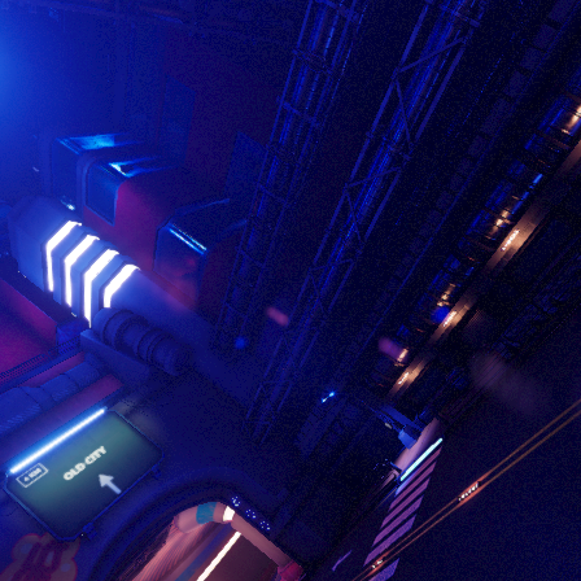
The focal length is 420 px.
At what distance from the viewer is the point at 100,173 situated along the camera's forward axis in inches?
1538

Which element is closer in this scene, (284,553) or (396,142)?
(396,142)

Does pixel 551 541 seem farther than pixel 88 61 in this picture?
No

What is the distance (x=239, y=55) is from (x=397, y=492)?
1463 inches

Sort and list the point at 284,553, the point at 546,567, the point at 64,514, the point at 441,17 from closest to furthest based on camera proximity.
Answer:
the point at 546,567
the point at 441,17
the point at 64,514
the point at 284,553

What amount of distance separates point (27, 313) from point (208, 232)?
76.8 feet

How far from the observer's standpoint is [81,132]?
42.7 meters

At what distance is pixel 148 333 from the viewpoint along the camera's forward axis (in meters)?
33.3

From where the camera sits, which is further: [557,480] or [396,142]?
[396,142]

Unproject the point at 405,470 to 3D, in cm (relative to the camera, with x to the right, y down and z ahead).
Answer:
(645, 1007, 2179)

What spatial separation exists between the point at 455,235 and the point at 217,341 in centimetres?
2313

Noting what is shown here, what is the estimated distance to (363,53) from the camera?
40.8 m

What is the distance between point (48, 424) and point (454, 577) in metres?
30.7

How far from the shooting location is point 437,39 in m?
16.9

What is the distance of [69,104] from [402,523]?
213ft

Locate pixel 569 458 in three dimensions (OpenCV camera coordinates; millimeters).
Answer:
(6139, 3686, 8262)

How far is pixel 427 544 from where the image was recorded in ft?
40.8

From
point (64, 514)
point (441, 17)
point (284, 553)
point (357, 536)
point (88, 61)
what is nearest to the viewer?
point (441, 17)

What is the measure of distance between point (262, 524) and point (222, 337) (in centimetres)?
1535

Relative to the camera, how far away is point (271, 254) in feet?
97.9

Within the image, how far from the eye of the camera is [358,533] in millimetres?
23128

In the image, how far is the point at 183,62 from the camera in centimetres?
3890

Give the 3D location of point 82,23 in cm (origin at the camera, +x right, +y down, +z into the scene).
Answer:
(-2538, -3260, 5773)
